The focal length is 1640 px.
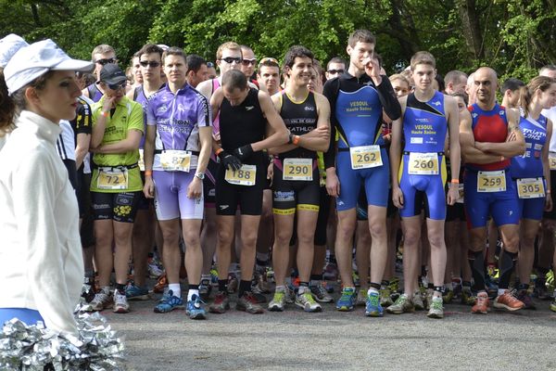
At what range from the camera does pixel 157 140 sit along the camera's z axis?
15.3m

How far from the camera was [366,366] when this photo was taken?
37.4ft

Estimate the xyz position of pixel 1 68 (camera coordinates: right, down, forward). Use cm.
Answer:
(-118, -50, 697)

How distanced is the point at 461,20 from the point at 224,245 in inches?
862

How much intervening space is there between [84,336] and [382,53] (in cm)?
3547

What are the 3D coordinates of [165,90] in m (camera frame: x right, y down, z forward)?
(-1.06, -0.89, 15.44)

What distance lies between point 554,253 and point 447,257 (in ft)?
4.09

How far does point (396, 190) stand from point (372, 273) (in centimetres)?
81

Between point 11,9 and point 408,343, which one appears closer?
point 408,343

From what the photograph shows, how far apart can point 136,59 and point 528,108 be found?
427cm

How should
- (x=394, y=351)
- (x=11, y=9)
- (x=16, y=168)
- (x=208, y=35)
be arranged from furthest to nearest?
(x=11, y=9), (x=208, y=35), (x=394, y=351), (x=16, y=168)

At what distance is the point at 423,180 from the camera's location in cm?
1532

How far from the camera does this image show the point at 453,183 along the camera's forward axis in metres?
15.4

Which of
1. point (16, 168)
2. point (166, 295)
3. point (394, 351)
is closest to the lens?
point (16, 168)

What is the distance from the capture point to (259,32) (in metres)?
33.1

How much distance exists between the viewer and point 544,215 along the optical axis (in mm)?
17639

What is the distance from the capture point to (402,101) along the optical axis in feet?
51.4

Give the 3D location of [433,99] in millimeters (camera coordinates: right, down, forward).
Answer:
(1471, -812, 15536)

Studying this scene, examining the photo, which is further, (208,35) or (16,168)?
(208,35)

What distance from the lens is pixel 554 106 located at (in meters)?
17.6

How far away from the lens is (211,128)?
49.7 ft

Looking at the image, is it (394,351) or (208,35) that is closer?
(394,351)

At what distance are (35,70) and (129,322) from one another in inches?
338
